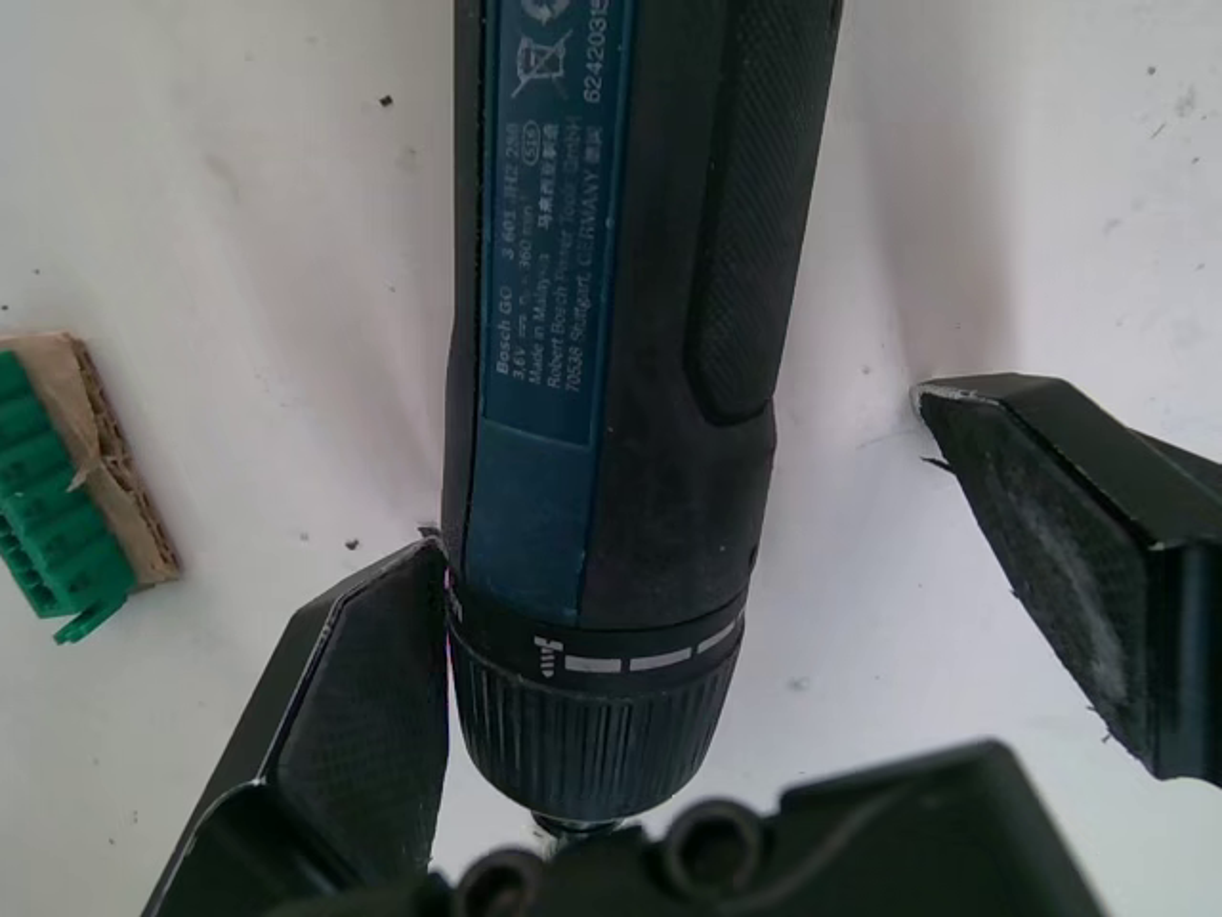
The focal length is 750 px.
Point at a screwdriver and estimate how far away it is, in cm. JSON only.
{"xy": [638, 134], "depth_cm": 6.4}
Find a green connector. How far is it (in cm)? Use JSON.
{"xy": [62, 553], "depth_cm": 11.9}
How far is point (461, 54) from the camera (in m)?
0.070
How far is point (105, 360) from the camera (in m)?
0.117
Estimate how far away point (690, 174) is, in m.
0.065
